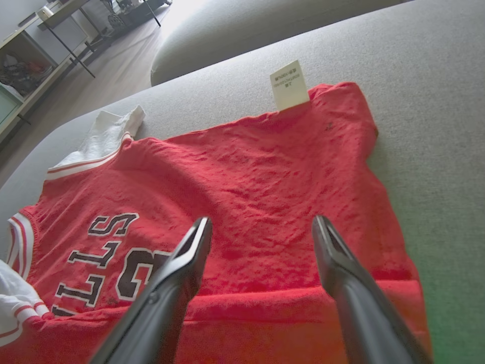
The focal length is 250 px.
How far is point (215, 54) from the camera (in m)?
0.533
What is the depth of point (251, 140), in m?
0.214
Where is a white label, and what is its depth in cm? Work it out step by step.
Position in the image: (287, 82)
Endpoints: (282, 67), (294, 105)
Size in pixels = sqrt((294 - 282)**2 + (105 - 67)**2) = 40 px
Real size ~ 3.1 cm
Distance from the camera = focal length * real size / size in pixels = 250 * 3.1 / 40 = 19.4 cm
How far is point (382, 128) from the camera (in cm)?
18.3
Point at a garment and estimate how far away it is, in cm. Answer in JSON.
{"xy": [264, 171], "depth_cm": 19.5}
